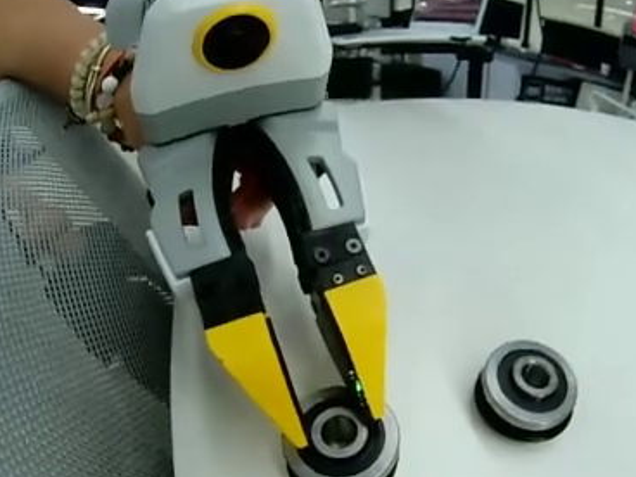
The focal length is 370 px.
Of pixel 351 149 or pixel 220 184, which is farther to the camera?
pixel 351 149

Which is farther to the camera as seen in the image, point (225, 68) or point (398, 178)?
point (398, 178)

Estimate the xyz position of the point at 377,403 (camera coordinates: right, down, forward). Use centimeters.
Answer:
(1.9, 5.3, 10.8)

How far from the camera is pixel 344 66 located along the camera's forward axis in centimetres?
318.3

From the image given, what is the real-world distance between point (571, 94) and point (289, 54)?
2.246m

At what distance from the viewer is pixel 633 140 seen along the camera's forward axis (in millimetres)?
460

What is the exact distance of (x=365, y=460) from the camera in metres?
0.101

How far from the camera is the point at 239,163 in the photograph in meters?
0.167

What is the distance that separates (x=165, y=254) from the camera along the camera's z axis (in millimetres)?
120

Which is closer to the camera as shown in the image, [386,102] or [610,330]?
[610,330]

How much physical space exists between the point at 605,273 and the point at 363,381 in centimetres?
19.3

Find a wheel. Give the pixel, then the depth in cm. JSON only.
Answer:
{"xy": [339, 450], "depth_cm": 10.4}

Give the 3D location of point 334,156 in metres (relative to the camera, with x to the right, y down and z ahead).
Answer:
(0.006, -0.032, 0.140)

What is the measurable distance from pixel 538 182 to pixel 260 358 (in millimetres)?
303

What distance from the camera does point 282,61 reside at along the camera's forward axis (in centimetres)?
11.7

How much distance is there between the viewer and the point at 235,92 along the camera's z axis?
118mm

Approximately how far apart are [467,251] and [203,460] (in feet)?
0.614

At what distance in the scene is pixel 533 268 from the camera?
0.644 ft
